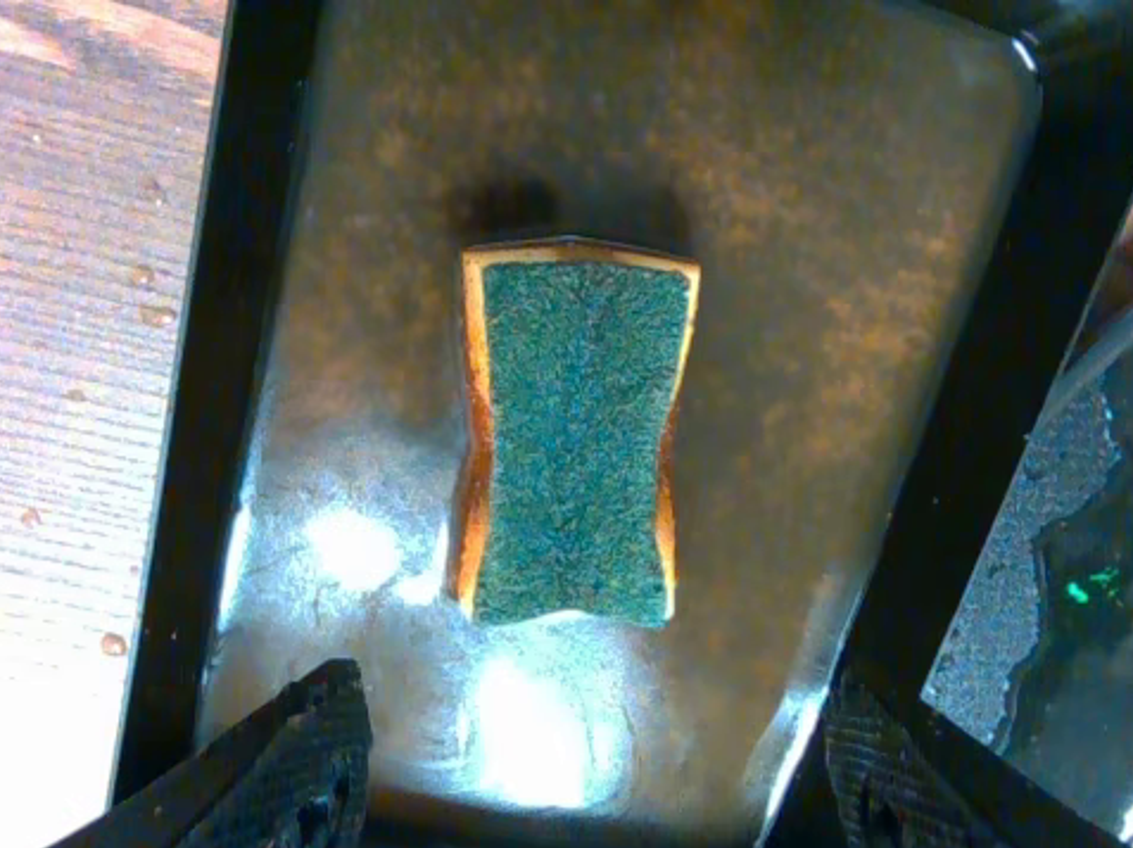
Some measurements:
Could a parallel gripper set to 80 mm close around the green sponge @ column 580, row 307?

yes

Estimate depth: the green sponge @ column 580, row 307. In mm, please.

The depth is 168 mm.

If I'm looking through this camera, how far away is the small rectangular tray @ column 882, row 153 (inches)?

7.7 in, roughly.

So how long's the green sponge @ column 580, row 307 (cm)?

I'd say 8.6 cm.

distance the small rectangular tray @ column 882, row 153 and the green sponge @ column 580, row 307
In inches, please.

About 3.6 in, straight-line.

